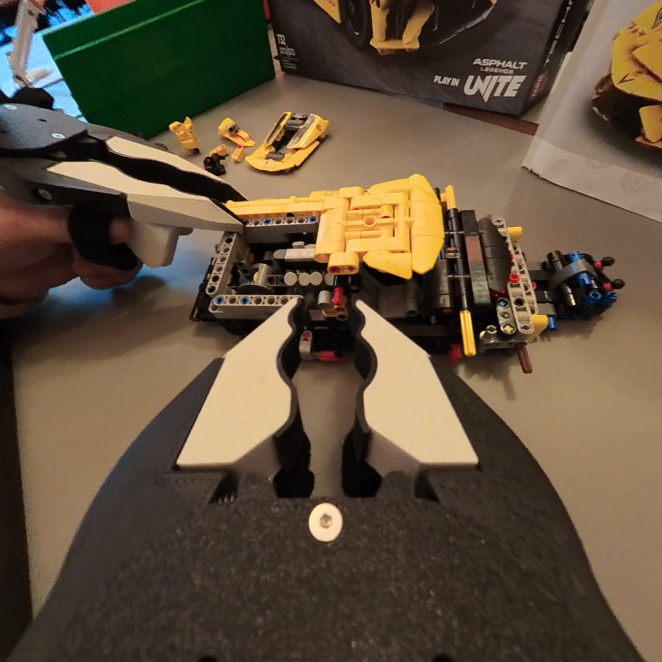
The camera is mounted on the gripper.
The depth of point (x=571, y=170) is 0.216 metres.
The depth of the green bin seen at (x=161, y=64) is 0.363 metres.
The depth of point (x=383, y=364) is 0.091 metres.
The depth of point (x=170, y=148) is 0.384 metres.
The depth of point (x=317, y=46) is 0.380 metres.
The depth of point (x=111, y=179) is 0.162 metres.
